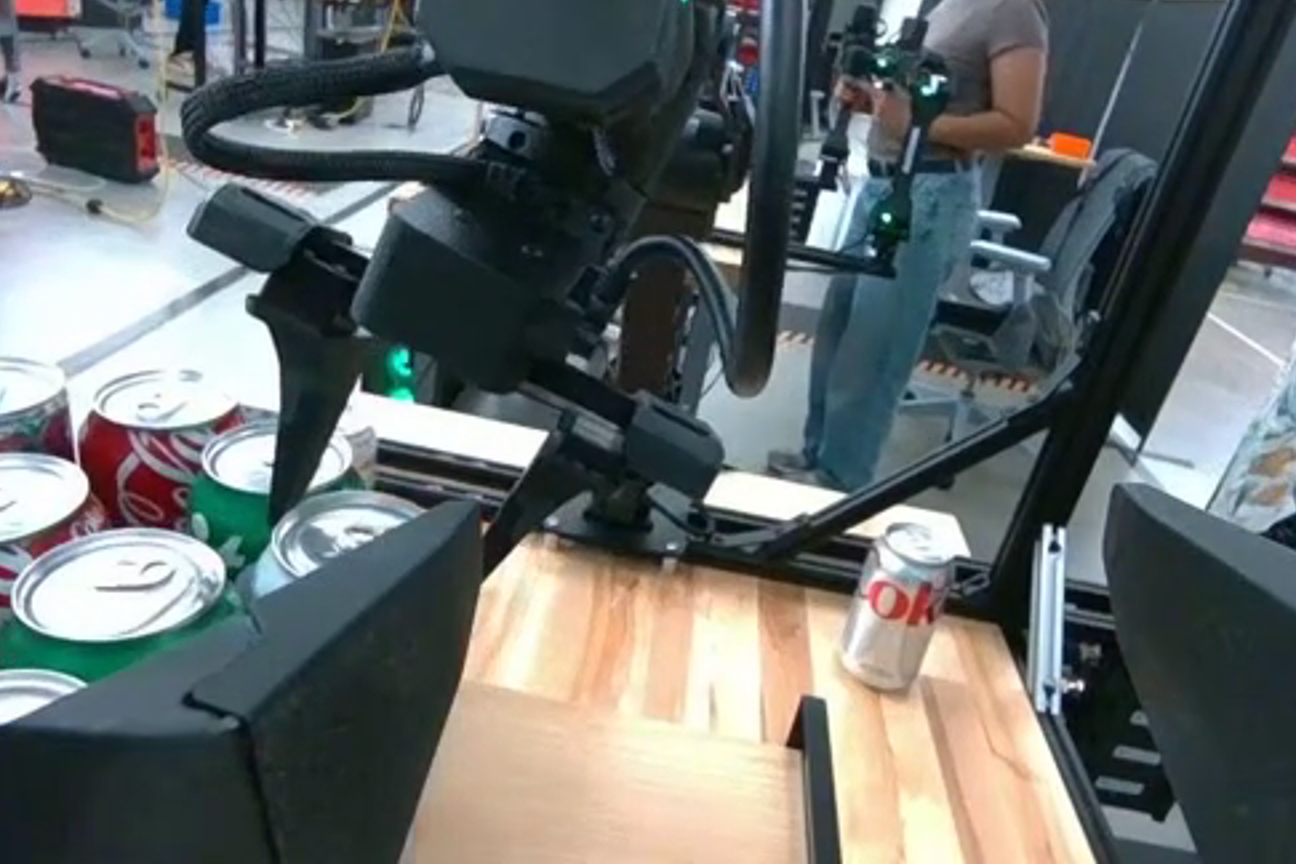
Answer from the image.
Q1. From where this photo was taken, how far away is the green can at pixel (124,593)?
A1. Roughly 0.256 meters

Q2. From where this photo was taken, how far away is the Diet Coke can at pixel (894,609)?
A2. Roughly 0.643 meters

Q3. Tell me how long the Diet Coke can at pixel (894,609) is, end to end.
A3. Roughly 0.130 meters

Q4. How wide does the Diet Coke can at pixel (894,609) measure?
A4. Roughly 0.058 meters

